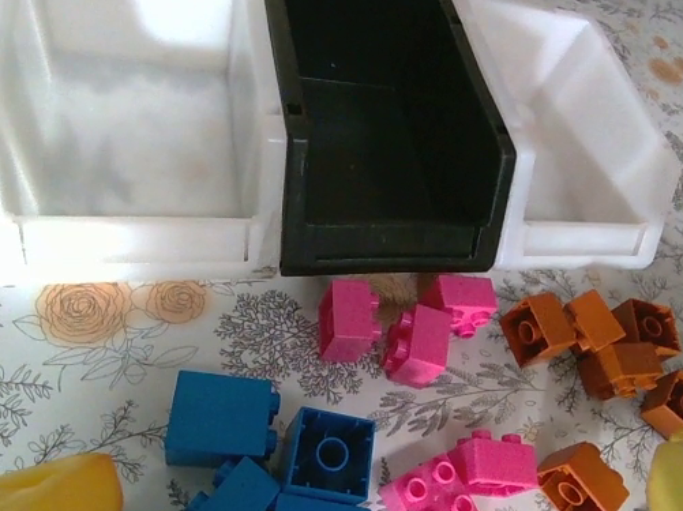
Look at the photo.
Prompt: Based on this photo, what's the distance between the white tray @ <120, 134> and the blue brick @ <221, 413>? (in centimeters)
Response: Around 18.1 centimeters

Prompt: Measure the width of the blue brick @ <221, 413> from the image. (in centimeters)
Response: Around 3.8 centimeters

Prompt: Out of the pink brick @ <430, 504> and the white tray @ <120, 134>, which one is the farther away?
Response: The white tray

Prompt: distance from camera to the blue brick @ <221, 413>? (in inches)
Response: Around 8.4 inches

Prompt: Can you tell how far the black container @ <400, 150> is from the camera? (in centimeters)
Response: Around 36.1 centimeters

